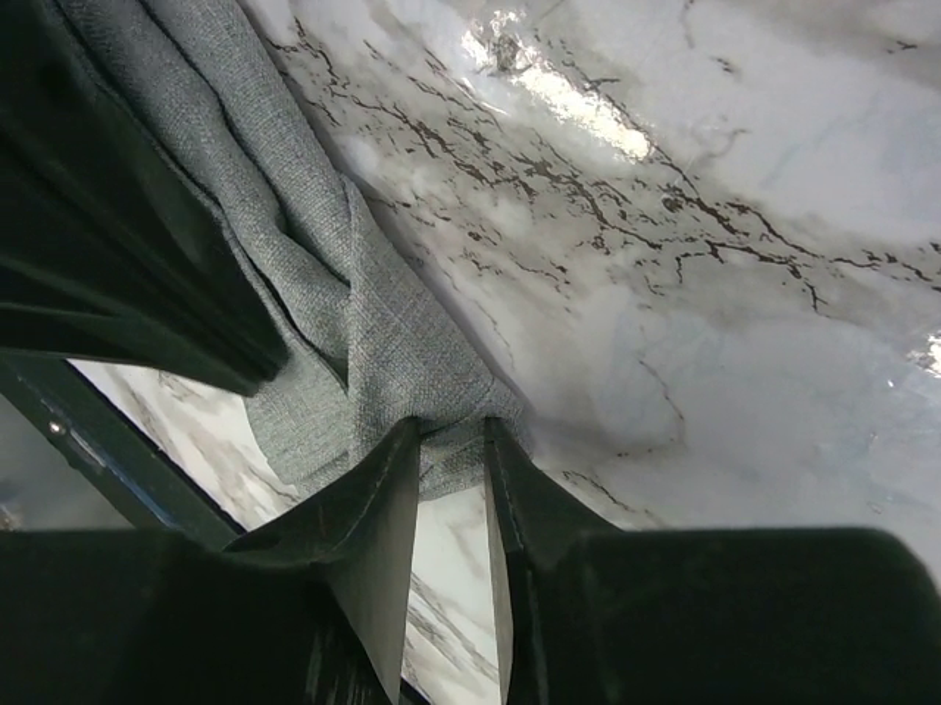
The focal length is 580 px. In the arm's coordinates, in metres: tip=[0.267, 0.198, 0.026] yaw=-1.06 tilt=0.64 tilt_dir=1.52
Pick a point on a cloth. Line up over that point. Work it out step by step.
Cloth: pixel (380, 356)
Spot straight below the gripper: (455, 427)
Gap right in the image ≈ -0.017 m
Gap up in the image ≈ 0.020 m
Image right, in the arm's axes = (cos(yaw), sin(yaw)) = (cos(-1.06), sin(-1.06)) = (0.489, -0.872)
Image up, in the arm's axes = (-sin(yaw), cos(yaw)) = (0.872, 0.489)
Move = gap right × image right + gap up × image up = -0.017 × (0.489, -0.872) + 0.020 × (0.872, 0.489) = (0.009, 0.025) m
Target = tip + move = (0.267, 0.198) + (0.009, 0.025) = (0.276, 0.223) m
Length of the move = √(0.009² + 0.025²) = 0.027 m
Lined up before the move (within 0.02 m)? 0.027 ≥ 0.02, so no
